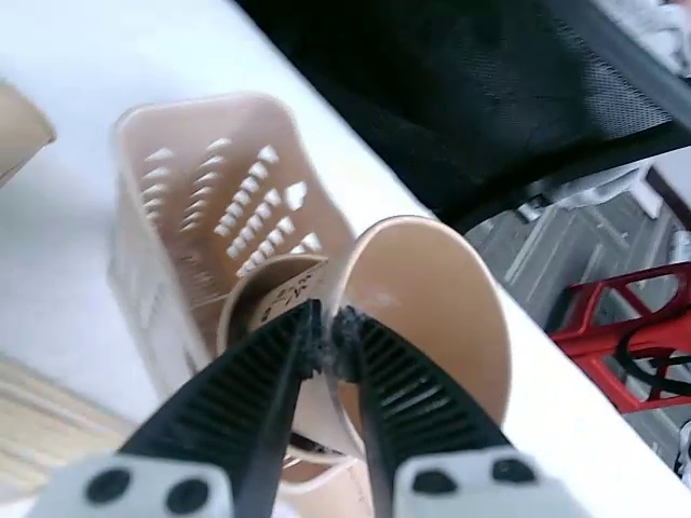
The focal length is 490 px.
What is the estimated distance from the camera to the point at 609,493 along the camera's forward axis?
0.431 metres

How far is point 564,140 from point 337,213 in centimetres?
41.0

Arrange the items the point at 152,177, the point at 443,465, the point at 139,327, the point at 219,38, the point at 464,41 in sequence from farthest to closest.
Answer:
the point at 464,41
the point at 219,38
the point at 139,327
the point at 152,177
the point at 443,465

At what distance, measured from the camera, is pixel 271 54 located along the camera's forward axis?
42.5 cm

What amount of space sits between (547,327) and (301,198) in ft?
4.912

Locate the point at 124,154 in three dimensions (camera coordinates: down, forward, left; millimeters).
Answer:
(-38, 176, 83)

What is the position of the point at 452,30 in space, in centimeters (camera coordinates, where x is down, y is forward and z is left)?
(-22.8, 48.8, -9.8)

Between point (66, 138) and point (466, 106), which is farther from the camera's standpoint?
point (466, 106)

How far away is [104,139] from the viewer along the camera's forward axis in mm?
330

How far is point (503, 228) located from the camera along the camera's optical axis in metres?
1.626

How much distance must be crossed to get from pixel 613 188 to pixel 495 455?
2.179ft

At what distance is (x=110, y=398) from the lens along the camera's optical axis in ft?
0.918

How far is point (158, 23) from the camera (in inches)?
15.04

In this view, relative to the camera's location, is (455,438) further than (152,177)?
No

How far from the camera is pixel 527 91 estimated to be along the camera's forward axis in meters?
0.492

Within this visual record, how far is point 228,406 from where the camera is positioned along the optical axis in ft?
0.313

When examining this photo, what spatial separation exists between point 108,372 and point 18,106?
15.2cm

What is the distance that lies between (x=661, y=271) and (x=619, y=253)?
431 millimetres

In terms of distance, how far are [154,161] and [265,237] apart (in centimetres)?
7.5

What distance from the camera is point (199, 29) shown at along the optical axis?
39.8cm

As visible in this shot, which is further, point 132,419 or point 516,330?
point 516,330

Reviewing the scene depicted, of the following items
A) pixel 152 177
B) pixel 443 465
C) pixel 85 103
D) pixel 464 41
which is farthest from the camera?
pixel 464 41

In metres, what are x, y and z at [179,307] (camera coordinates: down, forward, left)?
(0.017, 0.172, 0.062)
